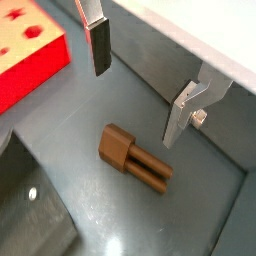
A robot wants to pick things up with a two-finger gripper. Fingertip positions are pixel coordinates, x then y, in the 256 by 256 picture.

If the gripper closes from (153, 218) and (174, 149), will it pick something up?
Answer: No

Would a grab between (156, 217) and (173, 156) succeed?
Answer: No

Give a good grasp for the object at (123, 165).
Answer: [[114, 188], [141, 131]]

